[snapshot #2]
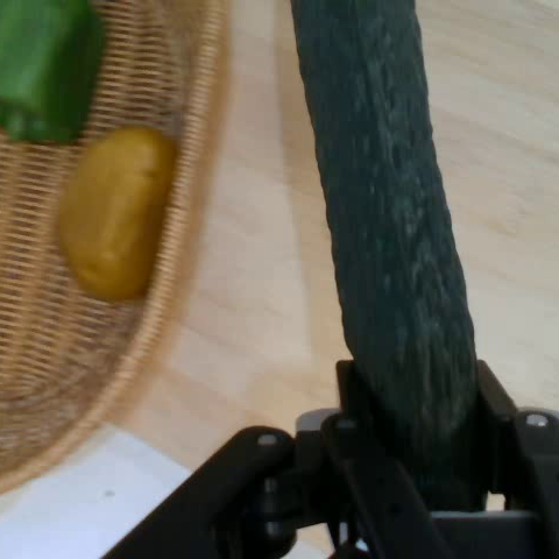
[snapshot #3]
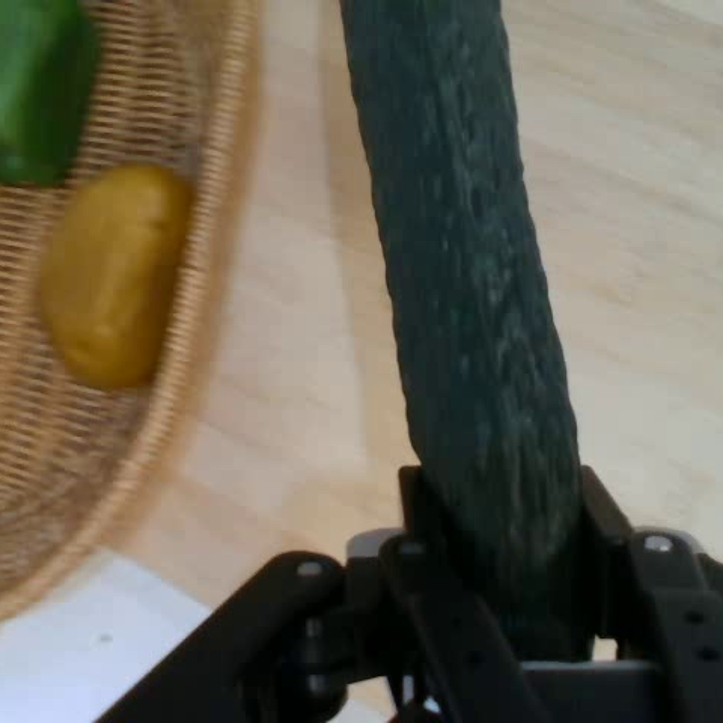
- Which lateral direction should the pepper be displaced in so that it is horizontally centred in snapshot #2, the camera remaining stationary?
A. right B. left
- A.
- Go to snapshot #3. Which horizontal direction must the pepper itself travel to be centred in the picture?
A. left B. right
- B.
